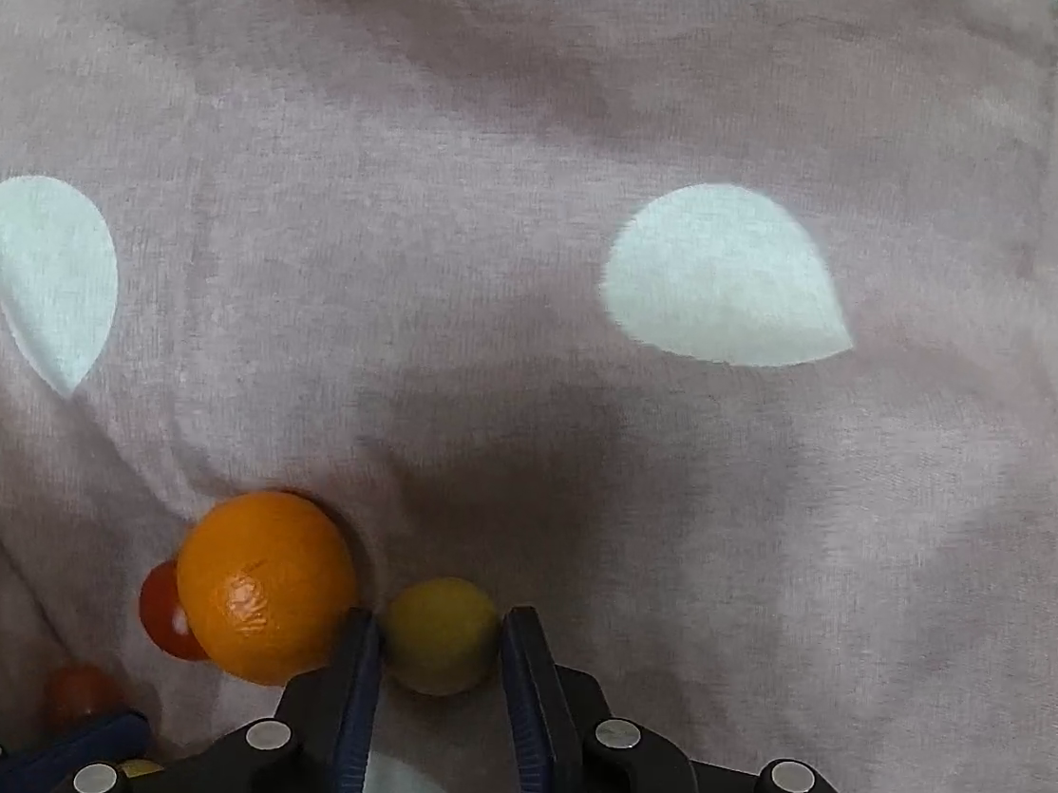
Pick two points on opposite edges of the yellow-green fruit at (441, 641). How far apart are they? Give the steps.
Actual span: about 2.5 cm
Opposite edges: (441, 578), (441, 695)
Apparent span = 695 - 578 = 117 px
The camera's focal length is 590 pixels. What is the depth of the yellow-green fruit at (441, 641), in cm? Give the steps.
Distance from the camera = focal length * actual span / apparent span = 590 * 2.5 / 117 = 12.6 cm
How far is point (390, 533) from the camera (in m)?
0.131
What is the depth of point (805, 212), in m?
0.126
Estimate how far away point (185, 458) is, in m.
0.143
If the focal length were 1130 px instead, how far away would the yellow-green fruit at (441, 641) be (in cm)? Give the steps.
Distance from the camera = focal length * actual span / apparent span = 1130 * 2.5 / 117 = 24.1 cm
